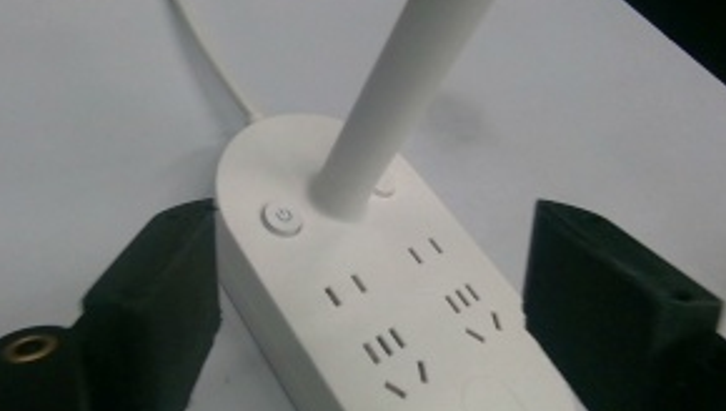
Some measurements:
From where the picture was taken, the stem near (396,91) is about 17.4 centimetres away.
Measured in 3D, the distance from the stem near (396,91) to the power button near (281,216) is 6.7 centimetres.
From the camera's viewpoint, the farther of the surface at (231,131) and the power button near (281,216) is the surface at (231,131).
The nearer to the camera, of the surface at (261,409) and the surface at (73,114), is the surface at (261,409).
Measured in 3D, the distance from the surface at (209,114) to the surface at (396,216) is 11.0 centimetres.
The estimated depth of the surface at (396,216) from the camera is 23.5 centimetres.
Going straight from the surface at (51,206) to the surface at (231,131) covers 9.2 centimetres.
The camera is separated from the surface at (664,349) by 7.3 centimetres.
